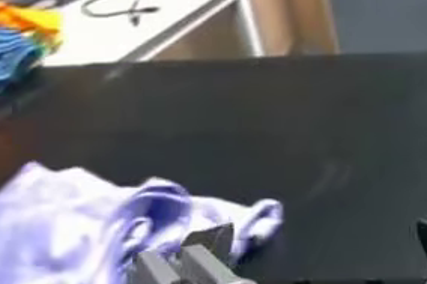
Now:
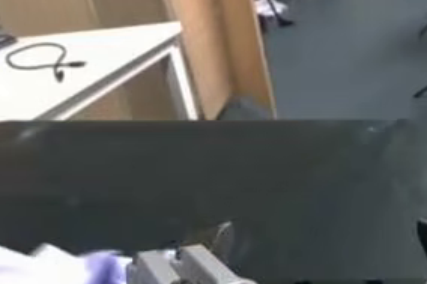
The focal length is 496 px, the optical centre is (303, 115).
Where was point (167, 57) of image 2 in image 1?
[236, 2]
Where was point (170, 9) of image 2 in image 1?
out of view
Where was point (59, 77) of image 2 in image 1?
[135, 22]
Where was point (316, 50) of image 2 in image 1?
out of view
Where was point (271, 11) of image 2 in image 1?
out of view
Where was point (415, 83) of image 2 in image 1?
out of view
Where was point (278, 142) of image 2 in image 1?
[365, 74]
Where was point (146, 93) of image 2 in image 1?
[211, 43]
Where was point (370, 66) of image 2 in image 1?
out of view
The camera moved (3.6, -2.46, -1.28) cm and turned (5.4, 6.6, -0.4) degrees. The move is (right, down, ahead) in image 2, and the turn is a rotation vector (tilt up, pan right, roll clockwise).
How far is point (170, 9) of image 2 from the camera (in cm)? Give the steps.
Match in image 1: out of view, so can't triangulate
Depth by eye ~ 211.0 cm
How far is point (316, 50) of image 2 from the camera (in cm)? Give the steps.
Match in image 1: out of view, so can't triangulate
Depth by eye ~ 351.2 cm
